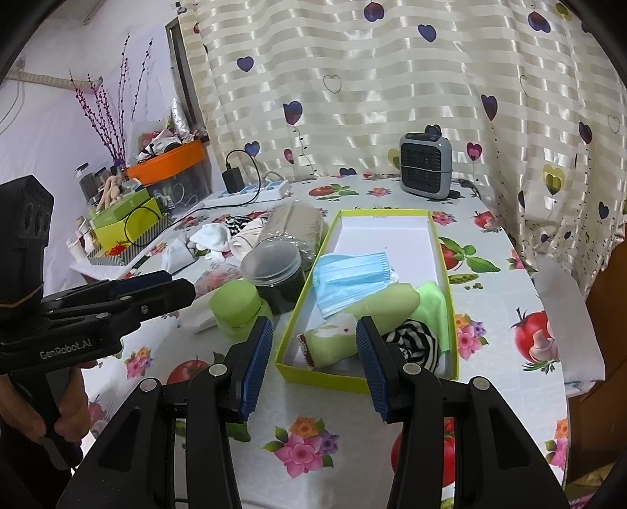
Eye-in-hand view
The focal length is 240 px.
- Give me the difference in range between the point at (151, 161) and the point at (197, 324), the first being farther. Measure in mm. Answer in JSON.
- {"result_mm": 298}
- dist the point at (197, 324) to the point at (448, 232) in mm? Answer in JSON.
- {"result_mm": 394}
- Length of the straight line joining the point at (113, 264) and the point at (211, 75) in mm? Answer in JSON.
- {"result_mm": 628}
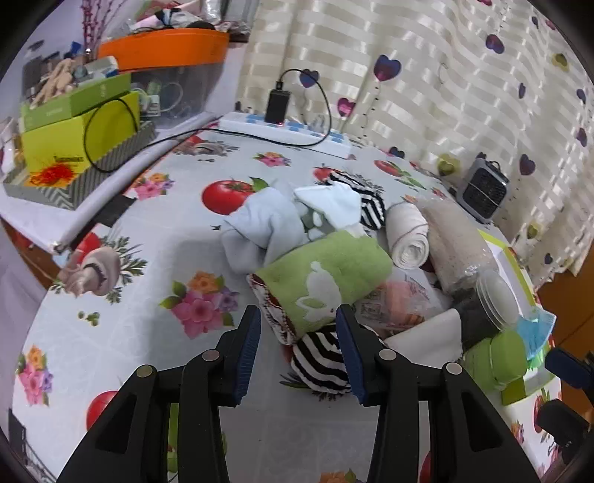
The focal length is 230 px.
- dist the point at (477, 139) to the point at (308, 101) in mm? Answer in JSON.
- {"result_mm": 460}
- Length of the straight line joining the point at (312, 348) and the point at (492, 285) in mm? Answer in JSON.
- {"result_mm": 185}
